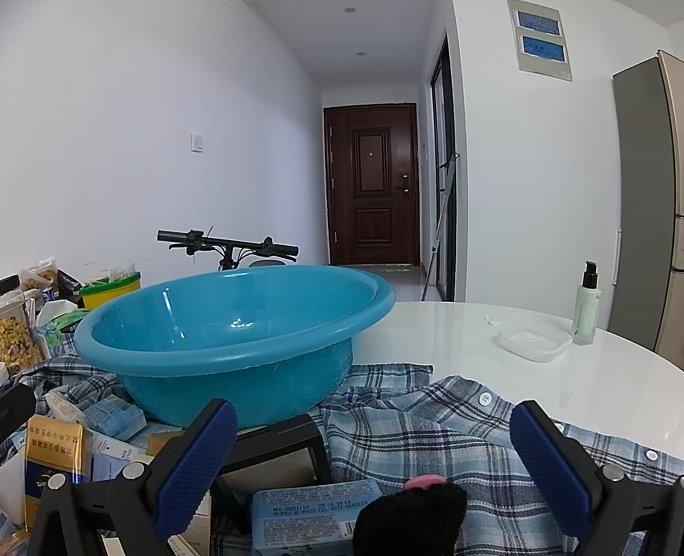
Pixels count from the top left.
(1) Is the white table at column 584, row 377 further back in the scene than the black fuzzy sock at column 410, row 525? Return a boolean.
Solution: true
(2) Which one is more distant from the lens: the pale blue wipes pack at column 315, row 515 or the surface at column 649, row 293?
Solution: the surface at column 649, row 293
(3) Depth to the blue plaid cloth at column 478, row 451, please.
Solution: around 0.194m
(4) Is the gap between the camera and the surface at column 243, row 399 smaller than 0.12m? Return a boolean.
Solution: false
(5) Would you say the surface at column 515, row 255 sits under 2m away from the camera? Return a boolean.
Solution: true
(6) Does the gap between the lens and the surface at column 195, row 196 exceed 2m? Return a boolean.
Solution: false
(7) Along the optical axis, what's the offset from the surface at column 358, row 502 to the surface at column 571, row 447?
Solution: around -0.084m
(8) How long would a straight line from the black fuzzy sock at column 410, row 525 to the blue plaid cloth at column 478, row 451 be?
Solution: around 0.123m
